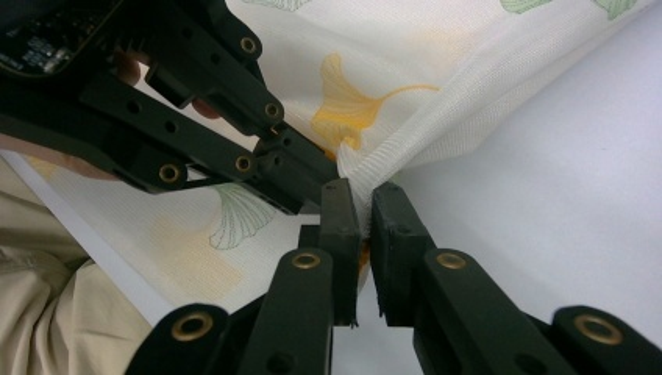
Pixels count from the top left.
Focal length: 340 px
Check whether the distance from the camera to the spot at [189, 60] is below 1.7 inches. No.
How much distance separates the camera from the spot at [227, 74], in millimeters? Roughly 107 millimeters from the viewpoint.
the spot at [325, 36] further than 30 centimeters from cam No.
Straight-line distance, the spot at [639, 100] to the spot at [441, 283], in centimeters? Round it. About 18 centimeters apart.
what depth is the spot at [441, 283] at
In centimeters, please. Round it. I'd say 6 centimeters.
